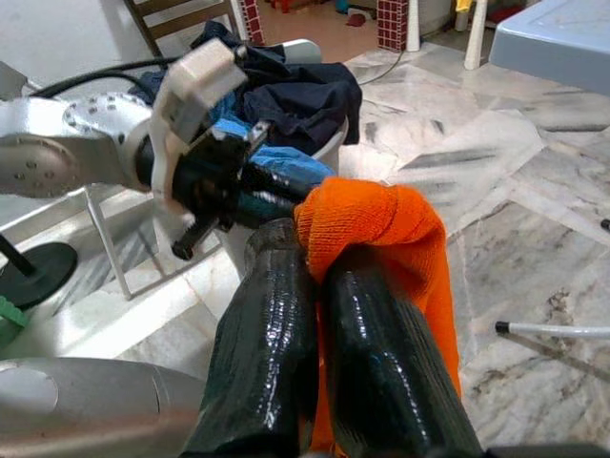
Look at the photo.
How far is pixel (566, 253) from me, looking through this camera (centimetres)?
Its depth is about 104.5 centimetres.
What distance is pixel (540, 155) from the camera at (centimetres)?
It's about 136.3 centimetres away.
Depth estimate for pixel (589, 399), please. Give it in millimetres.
The depth is 820 millimetres.
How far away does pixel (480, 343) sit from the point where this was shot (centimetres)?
It's roughly 93.1 centimetres from the lens.
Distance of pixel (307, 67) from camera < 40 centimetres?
no
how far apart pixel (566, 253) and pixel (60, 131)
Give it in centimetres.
Around 118.6 centimetres.
